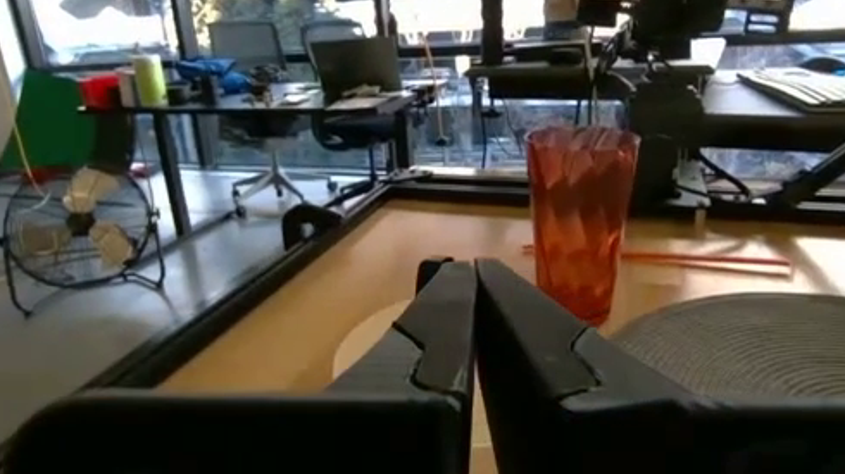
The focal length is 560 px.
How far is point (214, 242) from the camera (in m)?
3.047
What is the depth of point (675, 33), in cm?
53.6
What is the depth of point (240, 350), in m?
0.482
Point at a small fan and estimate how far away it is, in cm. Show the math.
Position in the image: (78, 233)
Edges: (67, 178), (90, 286)
Apparent size = sqrt((90 - 67)^2 + (286 - 178)^2) = 110 px
Physical size: about 53.8 cm
Distance from the camera = focal length * physical size / apparent size = 560 * 53.8 / 110 = 273.9 cm
